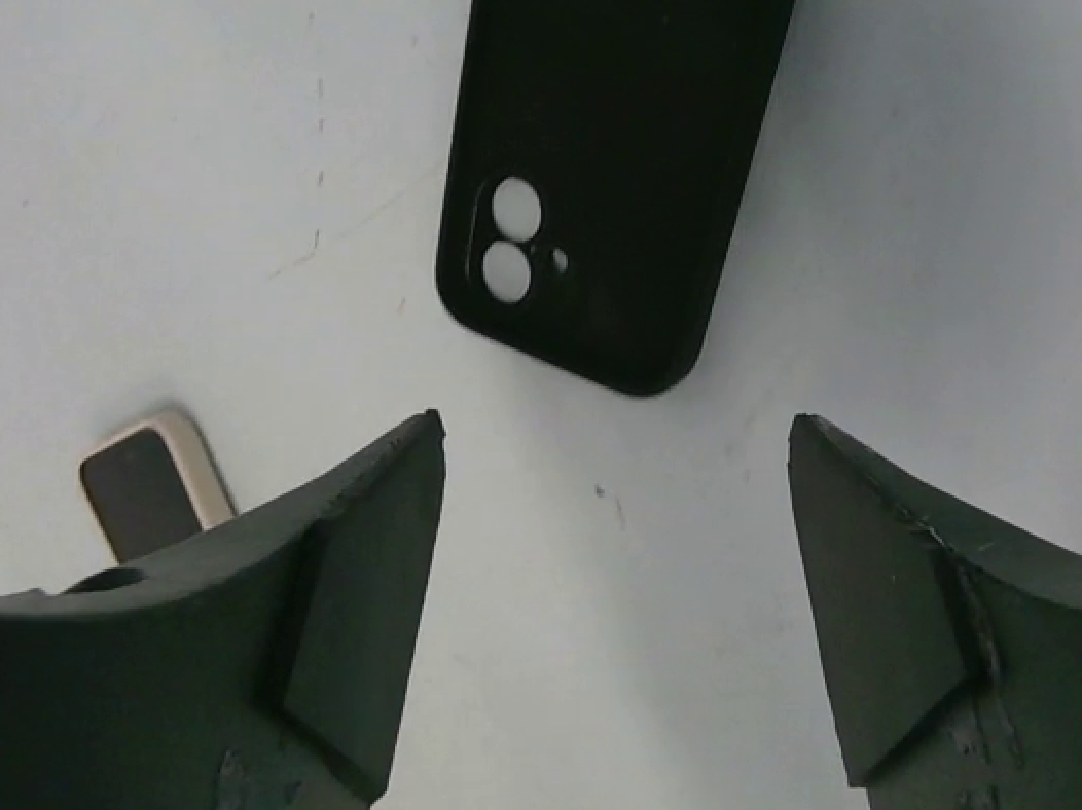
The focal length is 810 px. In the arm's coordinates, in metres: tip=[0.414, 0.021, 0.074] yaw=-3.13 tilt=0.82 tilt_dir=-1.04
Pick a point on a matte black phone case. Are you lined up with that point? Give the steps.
Matte black phone case: pixel (628, 19)
Going straight down, the gripper lands at: (727, 369)
Offset right in the image ≈ -0.021 m
Offset up in the image ≈ 0.082 m
Image right, in the arm's axes = (cos(yaw), sin(yaw)) = (cos(-3.13), sin(-3.13)) = (-1.000, -0.012)
Image up, in the arm's axes = (-sin(yaw), cos(yaw)) = (0.012, -1.000)
Move = offset right × image right + offset up × image up = -0.021 × (-1.000, -0.012) + 0.082 × (0.012, -1.000) = (0.022, -0.082) m
Target = tip + move = (0.414, 0.021) + (0.022, -0.082) = (0.436, -0.061) m
Distance to move = √(0.022² + (-0.082)²) = 0.085 m
Lined up (within 0.02 m)? 0.085 ≥ 0.02, so no
